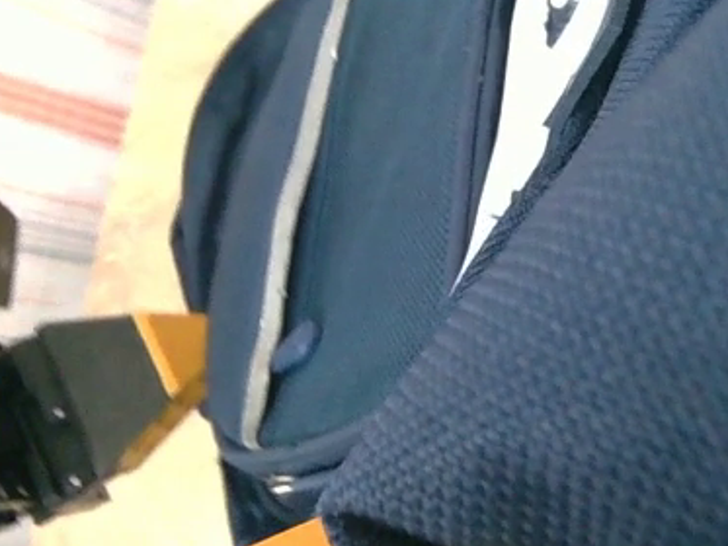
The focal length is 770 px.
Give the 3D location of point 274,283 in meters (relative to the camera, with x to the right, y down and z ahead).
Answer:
(-0.032, 0.004, 0.288)

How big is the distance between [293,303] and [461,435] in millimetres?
234

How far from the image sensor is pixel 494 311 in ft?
0.20

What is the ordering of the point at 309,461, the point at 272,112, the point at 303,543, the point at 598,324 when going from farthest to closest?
1. the point at 272,112
2. the point at 309,461
3. the point at 303,543
4. the point at 598,324

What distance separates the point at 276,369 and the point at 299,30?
0.497ft

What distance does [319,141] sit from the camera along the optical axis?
12.07 inches

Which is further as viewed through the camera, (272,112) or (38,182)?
(38,182)

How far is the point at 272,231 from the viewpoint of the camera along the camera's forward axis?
11.69 inches

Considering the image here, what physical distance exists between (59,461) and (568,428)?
0.26 m

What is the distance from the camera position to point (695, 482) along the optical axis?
51 millimetres

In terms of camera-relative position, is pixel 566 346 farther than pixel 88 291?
No

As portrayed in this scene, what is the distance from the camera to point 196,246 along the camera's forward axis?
0.34 metres

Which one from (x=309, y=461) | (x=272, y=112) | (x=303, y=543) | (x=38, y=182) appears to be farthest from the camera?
(x=38, y=182)

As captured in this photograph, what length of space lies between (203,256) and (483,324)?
292 mm

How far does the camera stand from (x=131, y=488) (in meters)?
0.53

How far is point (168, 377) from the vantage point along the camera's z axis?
0.28 meters

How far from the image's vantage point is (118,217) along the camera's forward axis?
0.62m

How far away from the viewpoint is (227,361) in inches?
11.41

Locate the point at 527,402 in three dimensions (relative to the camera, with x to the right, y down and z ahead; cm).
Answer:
(1.2, 1.0, 5.5)

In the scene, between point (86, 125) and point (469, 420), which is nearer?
point (469, 420)

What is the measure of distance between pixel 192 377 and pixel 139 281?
0.30 m

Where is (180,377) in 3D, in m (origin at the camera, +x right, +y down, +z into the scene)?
(-0.064, 0.037, 0.283)
